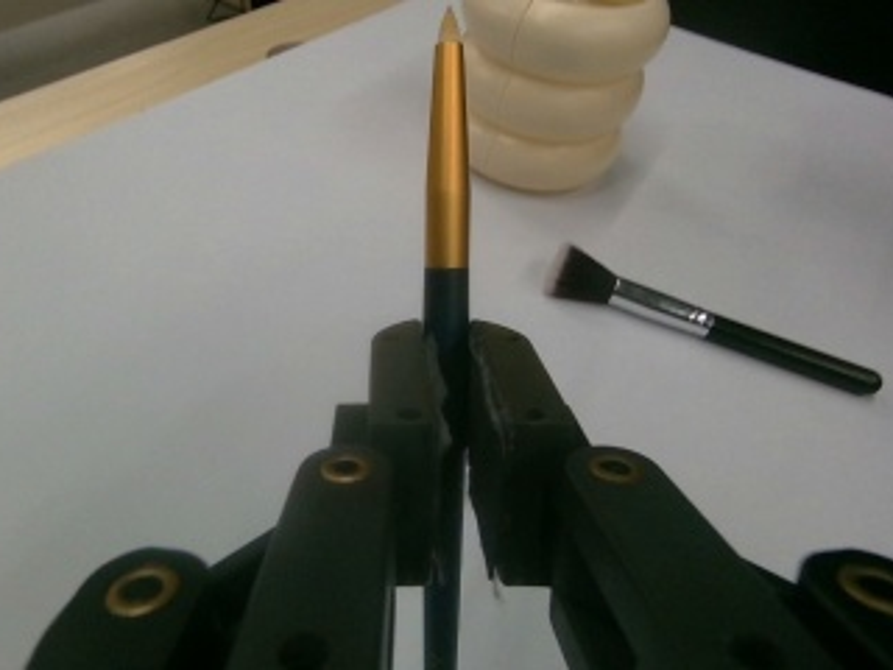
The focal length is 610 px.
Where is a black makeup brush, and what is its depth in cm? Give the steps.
Location: (581, 283)
Edges: (553, 267), (858, 392)
Apparent size = sqrt((858 - 553)^2 + (392 - 267)^2) = 330 px
Actual size ≈ 14.1 cm
Depth = focal length * actual size / apparent size = 610 * 14.1 / 330 = 26.1 cm
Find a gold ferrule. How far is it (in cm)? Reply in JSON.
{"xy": [447, 194], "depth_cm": 8.9}
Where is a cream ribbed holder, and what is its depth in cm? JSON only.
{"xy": [559, 51], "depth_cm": 27.4}
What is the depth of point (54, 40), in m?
1.480
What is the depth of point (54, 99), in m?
0.400
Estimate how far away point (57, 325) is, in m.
0.253
